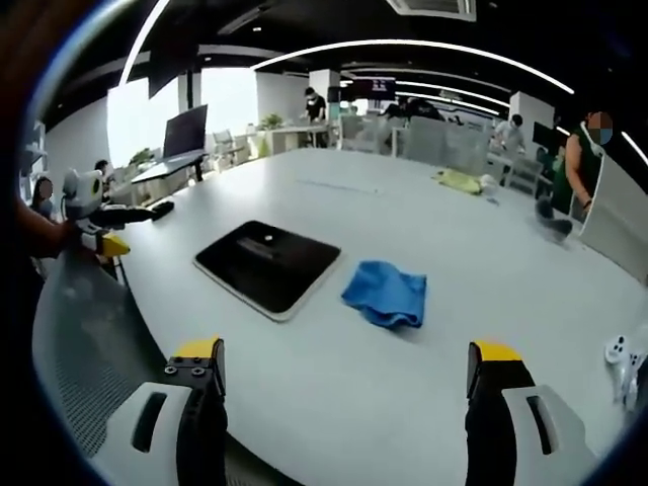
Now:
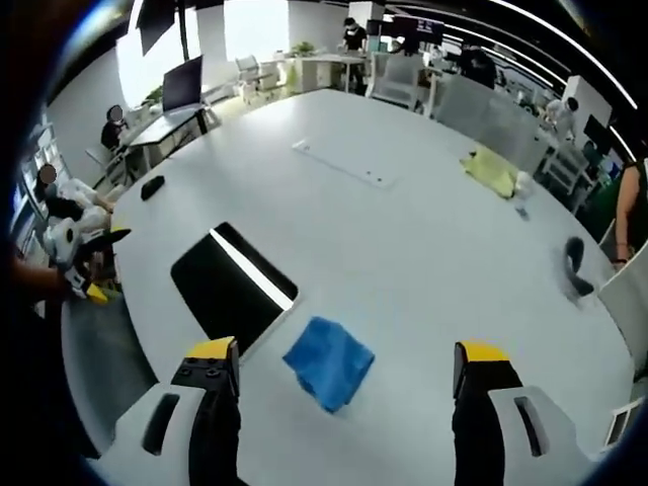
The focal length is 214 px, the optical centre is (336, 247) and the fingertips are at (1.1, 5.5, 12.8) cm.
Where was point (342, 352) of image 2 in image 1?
[398, 279]
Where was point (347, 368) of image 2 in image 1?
[408, 289]
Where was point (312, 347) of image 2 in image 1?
[368, 281]
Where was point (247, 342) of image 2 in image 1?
[296, 294]
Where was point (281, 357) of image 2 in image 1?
[339, 297]
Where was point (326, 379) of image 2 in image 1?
[392, 300]
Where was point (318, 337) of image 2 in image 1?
[371, 273]
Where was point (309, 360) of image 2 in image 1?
[368, 292]
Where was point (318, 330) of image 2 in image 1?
[369, 268]
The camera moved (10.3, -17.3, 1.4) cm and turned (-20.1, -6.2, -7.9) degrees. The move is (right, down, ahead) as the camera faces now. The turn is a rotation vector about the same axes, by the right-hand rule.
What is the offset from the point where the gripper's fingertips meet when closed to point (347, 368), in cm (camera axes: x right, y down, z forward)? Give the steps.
Same point in image 1: (408, 289)
Lens distortion: too large to triangulate
Depth ≈ 23.6 cm
Right of the camera ≈ 1.4 cm
Down from the camera ≈ 15.0 cm
Offset = (right, down, depth) - fingertips = (1.4, 15.0, 23.6) - (1.1, 5.5, 12.8) = (0.3, 9.5, 10.8) cm
Between the fingers? no
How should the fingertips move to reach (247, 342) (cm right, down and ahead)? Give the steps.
Same point in image 1: (296, 294)
Lens distortion: too large to triangulate
Depth ≈ 26.1 cm
Right of the camera ≈ -12.5 cm
Down from the camera ≈ 13.4 cm
Offset = (right, down, depth) - fingertips = (-12.5, 13.4, 26.1) - (1.1, 5.5, 12.8) = (-13.6, 7.9, 13.3) cm
Between the fingers? no
